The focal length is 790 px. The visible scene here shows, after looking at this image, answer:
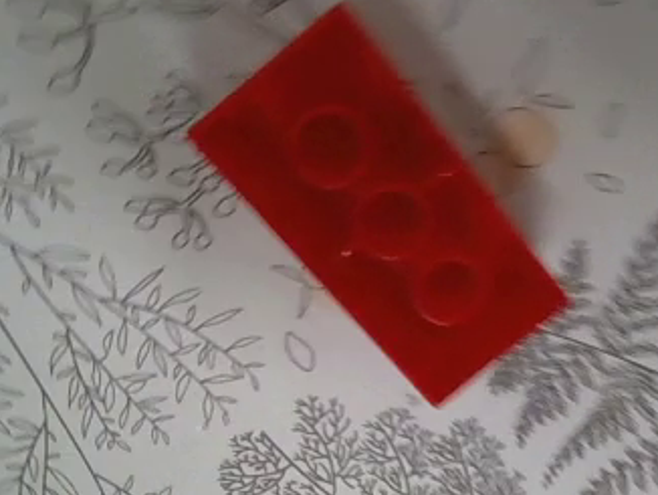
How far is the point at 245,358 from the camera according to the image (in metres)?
0.16

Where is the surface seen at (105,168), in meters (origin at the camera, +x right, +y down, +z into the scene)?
(-0.039, -0.014, 0.149)

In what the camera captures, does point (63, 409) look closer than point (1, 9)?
No

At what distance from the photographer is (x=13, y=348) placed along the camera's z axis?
158 mm

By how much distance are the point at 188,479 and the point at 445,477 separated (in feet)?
0.18

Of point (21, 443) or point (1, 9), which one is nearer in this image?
point (1, 9)

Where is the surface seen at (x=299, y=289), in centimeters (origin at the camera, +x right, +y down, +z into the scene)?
(-0.5, 0.9, 15.7)

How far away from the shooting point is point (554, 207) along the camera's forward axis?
15.4cm

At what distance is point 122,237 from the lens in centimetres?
15.3

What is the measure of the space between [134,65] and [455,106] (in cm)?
5.7

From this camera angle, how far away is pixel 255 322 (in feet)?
0.52

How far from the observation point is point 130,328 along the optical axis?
6.22 inches

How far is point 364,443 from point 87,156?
0.08m

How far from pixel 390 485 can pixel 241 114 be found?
9.0 centimetres

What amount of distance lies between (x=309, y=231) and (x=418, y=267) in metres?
0.02

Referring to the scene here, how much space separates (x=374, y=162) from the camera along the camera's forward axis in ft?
0.42

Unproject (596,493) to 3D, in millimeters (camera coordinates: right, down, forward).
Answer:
(62, 57, 174)

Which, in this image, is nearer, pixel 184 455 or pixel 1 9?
pixel 1 9

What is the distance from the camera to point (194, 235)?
153mm

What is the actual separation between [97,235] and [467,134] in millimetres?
71

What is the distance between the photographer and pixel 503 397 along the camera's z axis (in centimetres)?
16.6
